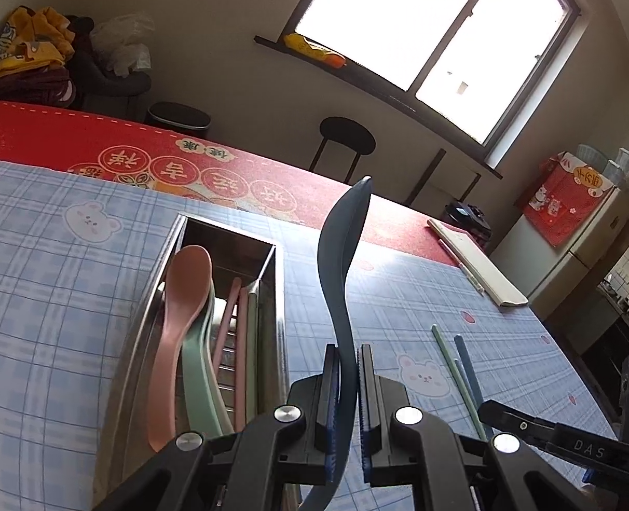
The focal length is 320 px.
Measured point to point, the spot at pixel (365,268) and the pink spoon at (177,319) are 0.264m apart.
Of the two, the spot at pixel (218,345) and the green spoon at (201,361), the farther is the spot at pixel (218,345).
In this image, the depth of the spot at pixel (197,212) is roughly 0.334m.
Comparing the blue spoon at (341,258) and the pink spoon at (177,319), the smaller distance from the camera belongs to the blue spoon.
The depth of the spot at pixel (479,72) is 1.372m.
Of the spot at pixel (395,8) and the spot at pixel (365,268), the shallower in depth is the spot at pixel (365,268).
